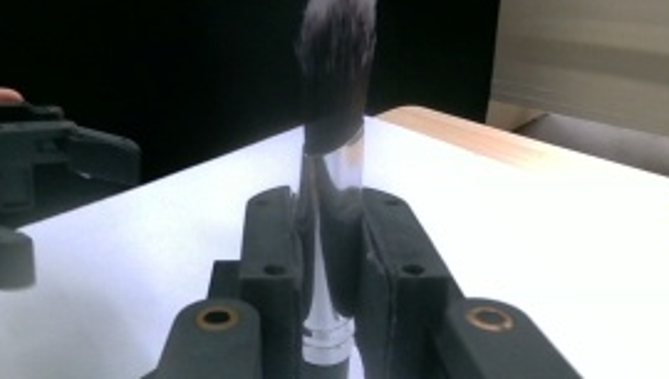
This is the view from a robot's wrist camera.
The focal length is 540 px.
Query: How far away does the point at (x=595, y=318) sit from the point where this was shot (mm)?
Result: I'd estimate 310 mm.
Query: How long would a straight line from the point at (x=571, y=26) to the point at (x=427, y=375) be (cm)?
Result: approx 163.7 cm
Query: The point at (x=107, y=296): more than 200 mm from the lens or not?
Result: yes
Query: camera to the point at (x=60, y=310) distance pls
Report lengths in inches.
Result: The point at (x=60, y=310) sits about 13.8 in away.
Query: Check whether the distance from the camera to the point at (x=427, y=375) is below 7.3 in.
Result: yes
